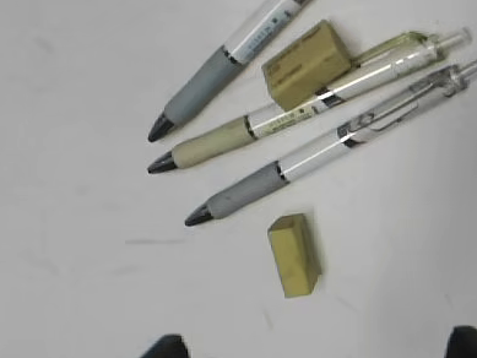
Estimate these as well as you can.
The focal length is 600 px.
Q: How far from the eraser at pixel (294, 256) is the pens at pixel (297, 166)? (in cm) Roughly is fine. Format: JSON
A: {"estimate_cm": 4}
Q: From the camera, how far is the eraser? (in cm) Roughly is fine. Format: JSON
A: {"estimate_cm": 26}
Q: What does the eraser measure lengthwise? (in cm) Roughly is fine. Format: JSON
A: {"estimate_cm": 4}
